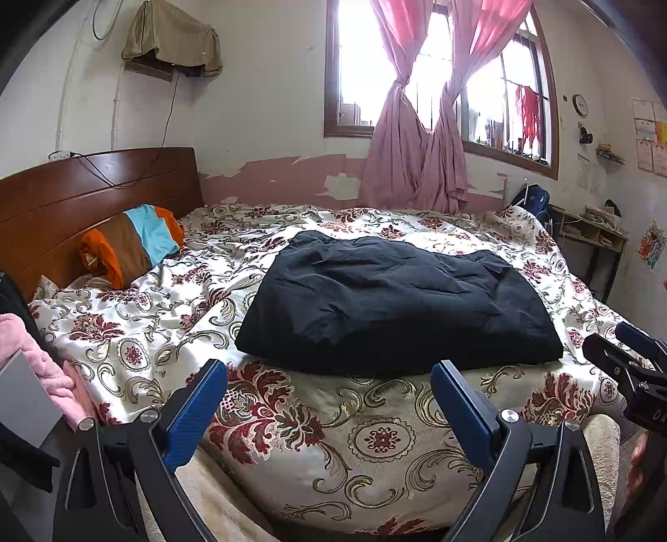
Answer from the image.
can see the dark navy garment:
yes
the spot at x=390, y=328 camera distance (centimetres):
33
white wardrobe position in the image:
no white wardrobe in view
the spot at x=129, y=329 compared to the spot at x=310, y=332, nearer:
spot at x=310, y=332
